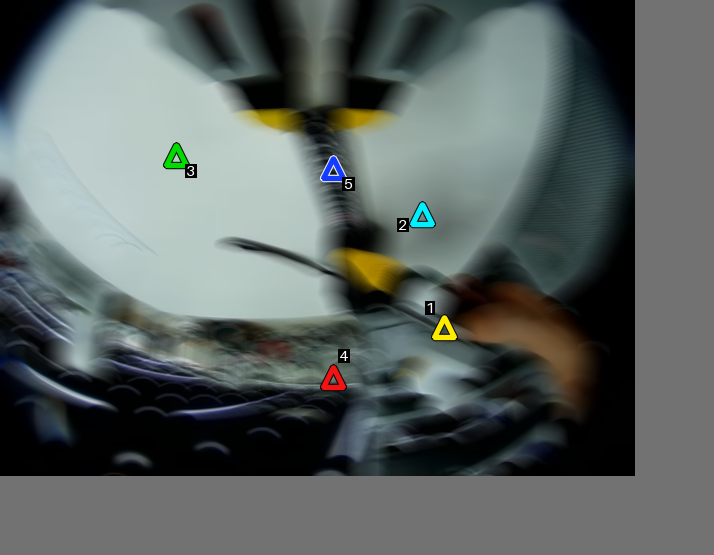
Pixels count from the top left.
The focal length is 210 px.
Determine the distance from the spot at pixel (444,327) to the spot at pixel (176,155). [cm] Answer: About 26.8cm
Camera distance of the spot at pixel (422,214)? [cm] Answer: About 20.6cm
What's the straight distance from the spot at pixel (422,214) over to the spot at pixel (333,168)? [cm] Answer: About 12.5cm
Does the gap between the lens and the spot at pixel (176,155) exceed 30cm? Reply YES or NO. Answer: NO
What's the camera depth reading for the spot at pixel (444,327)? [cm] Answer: About 14.0cm
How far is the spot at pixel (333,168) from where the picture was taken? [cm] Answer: About 14.2cm
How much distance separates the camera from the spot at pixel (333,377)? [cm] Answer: About 502.3cm
